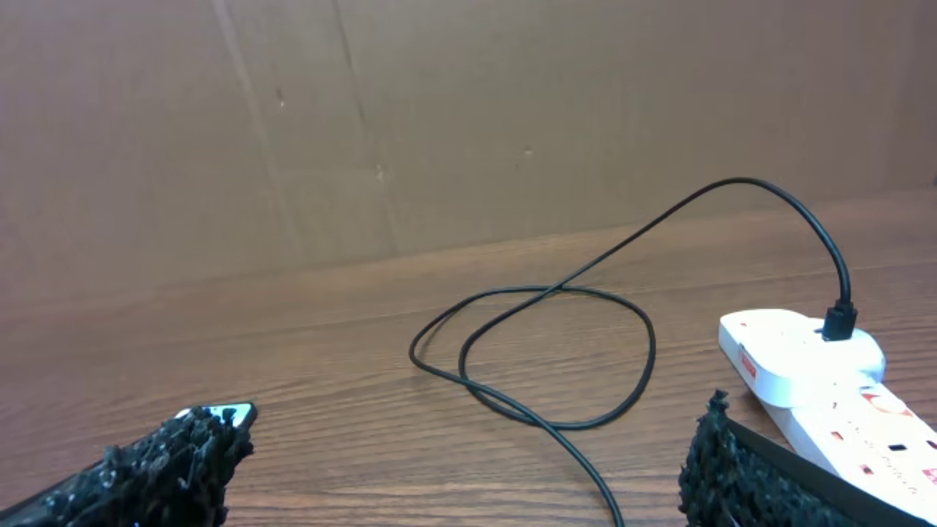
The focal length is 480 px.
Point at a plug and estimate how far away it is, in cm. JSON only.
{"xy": [841, 314], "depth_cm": 27.1}
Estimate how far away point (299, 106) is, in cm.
59.2
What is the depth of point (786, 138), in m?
0.558
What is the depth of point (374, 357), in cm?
45.2
